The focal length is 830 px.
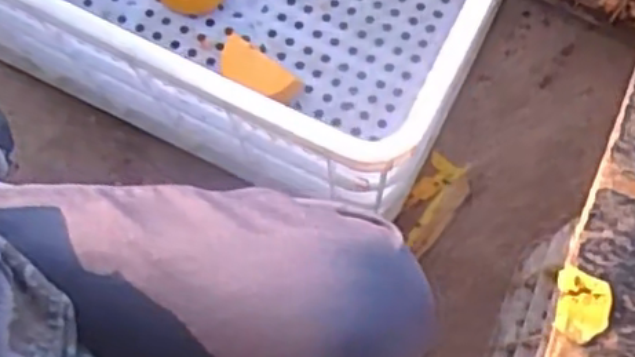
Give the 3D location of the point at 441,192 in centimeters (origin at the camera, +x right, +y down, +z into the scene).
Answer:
(12.6, 1.4, 83.9)

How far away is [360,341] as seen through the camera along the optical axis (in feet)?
1.186

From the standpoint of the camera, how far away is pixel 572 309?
20.30 inches

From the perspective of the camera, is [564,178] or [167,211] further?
[564,178]

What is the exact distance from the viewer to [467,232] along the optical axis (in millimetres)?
832

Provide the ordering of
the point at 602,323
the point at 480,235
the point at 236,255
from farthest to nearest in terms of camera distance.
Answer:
the point at 480,235 > the point at 602,323 > the point at 236,255

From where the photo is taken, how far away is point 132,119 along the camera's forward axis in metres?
0.861

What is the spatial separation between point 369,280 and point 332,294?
0.060 ft

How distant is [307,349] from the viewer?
0.362 m

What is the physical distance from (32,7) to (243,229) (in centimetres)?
30.8

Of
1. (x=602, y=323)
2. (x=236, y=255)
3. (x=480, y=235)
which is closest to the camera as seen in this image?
(x=236, y=255)

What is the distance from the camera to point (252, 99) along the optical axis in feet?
1.883

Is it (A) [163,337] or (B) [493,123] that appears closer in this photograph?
(A) [163,337]

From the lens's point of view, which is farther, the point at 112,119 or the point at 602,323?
the point at 112,119

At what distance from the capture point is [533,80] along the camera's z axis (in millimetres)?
863

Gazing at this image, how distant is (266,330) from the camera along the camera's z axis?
368 mm

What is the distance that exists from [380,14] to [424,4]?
0.049 m

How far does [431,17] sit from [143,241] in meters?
0.555

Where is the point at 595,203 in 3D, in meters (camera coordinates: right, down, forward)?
(0.183, 0.017, 0.535)

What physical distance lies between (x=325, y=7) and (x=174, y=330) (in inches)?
22.24

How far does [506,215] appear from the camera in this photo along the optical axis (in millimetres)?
835

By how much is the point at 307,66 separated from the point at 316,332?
0.543 metres

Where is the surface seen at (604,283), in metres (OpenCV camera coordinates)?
(0.181, 0.066, 0.516)
